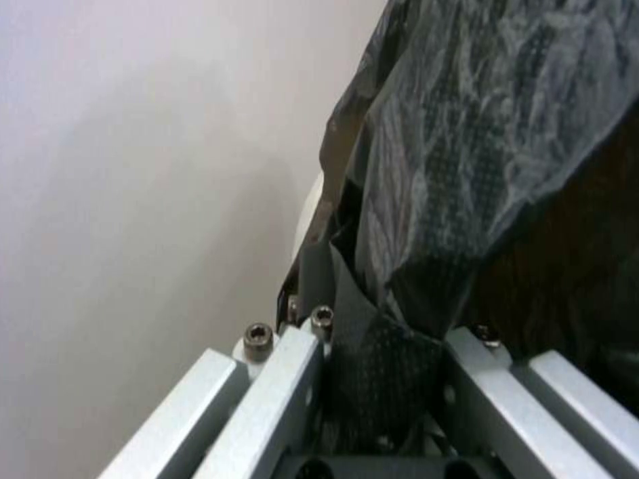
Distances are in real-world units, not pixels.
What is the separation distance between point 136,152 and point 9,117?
0.07m

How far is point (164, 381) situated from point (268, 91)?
0.785 ft

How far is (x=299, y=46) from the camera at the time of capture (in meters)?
0.40

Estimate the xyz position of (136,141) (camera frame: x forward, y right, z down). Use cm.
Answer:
(22.4, -12.6, -5.1)

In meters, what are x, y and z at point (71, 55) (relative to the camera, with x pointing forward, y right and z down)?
(0.179, -0.137, -0.076)

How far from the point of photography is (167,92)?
0.24 meters

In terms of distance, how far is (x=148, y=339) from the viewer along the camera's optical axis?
26.1 centimetres

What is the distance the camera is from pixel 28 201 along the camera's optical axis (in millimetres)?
172

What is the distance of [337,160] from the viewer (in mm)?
145

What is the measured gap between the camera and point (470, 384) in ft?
0.25

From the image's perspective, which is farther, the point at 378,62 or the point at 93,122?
the point at 93,122

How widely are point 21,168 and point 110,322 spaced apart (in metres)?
0.09

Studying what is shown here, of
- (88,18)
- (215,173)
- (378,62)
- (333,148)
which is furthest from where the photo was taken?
(215,173)

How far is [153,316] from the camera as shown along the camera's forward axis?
0.26 m

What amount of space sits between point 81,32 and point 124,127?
0.05 metres

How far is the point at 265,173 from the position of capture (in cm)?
38.0

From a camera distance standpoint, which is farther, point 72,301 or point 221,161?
point 221,161
